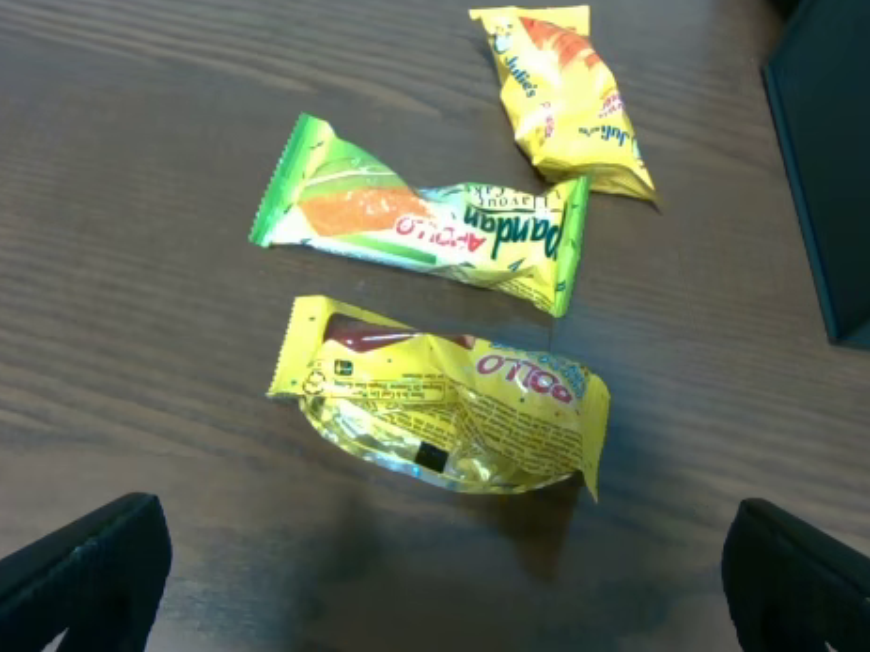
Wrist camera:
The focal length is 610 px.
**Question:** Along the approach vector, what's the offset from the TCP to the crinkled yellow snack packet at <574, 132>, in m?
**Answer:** 0.192 m.

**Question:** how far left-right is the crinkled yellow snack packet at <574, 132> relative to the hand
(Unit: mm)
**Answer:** 55 mm to the right.

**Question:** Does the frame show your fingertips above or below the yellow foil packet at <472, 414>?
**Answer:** Below.

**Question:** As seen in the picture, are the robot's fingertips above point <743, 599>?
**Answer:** Yes.

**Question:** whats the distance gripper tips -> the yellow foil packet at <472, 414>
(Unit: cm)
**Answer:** 9.0 cm.

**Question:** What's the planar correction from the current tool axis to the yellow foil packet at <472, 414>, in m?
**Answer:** 0.010 m to the right / 0.036 m down.

